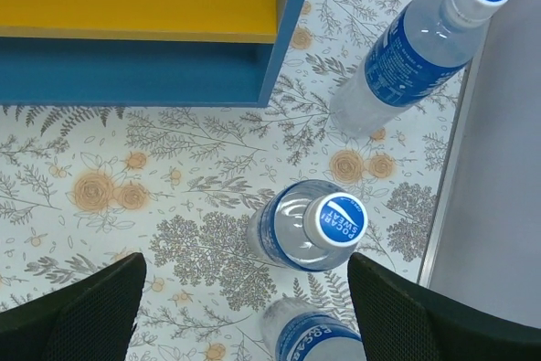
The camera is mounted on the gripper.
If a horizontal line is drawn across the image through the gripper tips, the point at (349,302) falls below it.
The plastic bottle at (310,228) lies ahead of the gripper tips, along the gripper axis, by 1.5 inches.
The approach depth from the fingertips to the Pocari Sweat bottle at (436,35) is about 6.7 inches.
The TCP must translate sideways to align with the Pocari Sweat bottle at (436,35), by 5.1 inches to the right.
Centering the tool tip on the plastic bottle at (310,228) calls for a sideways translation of 1.4 inches to the right.
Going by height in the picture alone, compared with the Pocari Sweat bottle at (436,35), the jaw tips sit lower.
